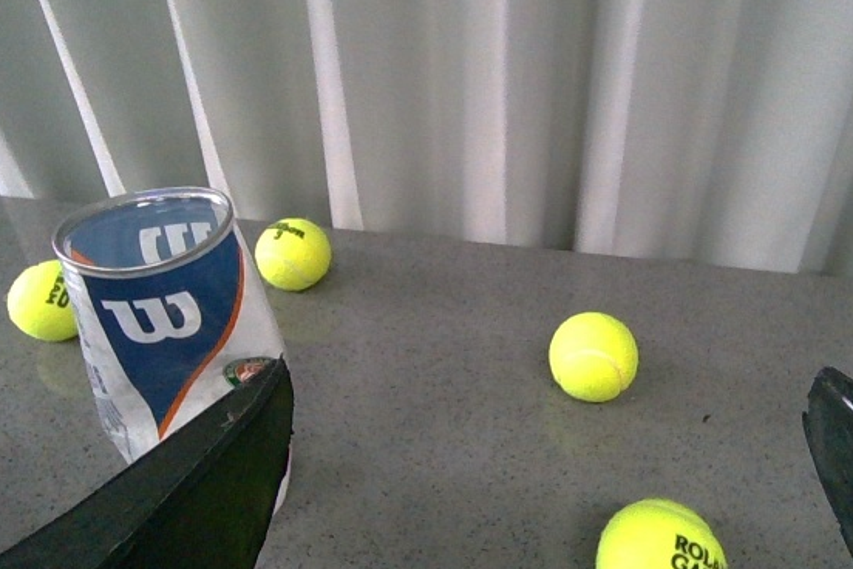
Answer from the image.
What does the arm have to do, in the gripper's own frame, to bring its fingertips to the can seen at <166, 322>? Left: 0.152 meters, down: 0.097 meters, forward: 0.142 meters
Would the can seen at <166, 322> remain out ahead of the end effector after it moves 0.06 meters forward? Yes
